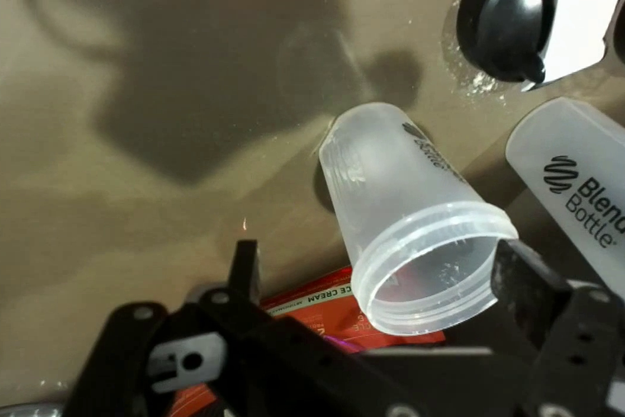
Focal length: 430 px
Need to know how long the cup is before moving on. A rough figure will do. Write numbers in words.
six inches
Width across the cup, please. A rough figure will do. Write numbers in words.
three inches
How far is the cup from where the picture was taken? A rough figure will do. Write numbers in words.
ten inches
